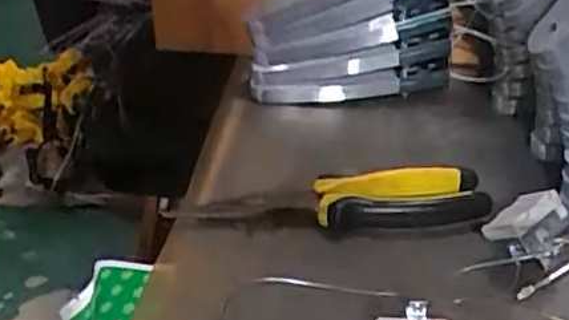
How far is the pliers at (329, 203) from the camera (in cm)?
46.4
